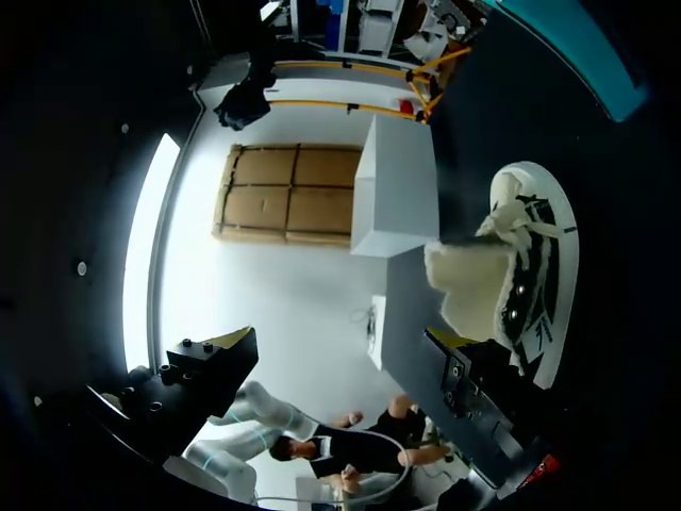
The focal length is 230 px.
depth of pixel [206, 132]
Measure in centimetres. 171.4 cm
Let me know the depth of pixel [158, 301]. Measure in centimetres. 146.4 cm
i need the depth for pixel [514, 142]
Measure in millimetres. 198 mm
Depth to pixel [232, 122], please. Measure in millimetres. 1270 mm
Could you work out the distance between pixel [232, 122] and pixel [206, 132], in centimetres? 76.7 cm
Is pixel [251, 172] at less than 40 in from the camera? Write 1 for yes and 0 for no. 0
